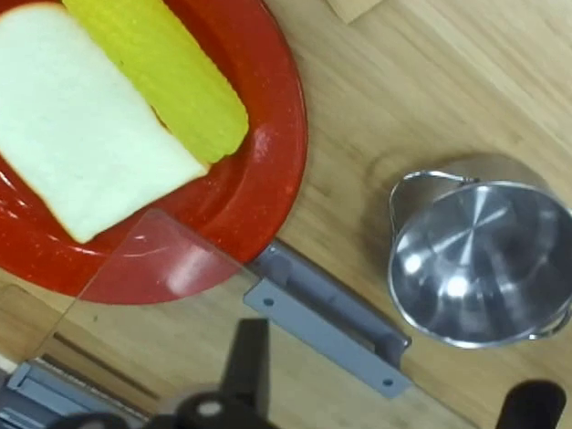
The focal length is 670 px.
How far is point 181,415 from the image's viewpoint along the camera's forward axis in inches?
4.43

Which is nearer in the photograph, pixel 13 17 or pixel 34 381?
pixel 13 17

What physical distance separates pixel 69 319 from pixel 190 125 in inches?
8.64

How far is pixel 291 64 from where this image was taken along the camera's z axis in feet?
1.26

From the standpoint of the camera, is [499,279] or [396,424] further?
[396,424]

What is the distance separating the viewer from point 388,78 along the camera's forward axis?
399 mm

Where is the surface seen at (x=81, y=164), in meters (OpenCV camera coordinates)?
(-0.125, -0.030, 0.425)

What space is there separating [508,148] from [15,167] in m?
0.31

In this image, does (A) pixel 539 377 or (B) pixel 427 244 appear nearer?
(B) pixel 427 244

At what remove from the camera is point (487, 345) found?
0.42 m

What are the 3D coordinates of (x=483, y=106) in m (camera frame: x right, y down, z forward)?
(0.119, -0.065, 0.401)

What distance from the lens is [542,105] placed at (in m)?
0.40

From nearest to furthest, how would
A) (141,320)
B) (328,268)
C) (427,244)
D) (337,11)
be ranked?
(337,11), (427,244), (328,268), (141,320)

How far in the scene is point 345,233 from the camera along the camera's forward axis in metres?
0.46

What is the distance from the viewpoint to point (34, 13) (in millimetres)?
379

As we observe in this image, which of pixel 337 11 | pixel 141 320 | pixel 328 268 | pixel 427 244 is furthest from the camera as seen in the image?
pixel 141 320

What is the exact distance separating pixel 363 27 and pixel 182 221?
0.17 m

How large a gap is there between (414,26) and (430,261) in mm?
148

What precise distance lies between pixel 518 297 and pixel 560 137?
10.5 cm

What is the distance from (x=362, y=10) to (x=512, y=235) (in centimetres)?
17.4

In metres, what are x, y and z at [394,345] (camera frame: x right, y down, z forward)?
(0.077, 0.093, 0.466)

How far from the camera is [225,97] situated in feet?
1.22

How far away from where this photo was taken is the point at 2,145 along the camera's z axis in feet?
1.39
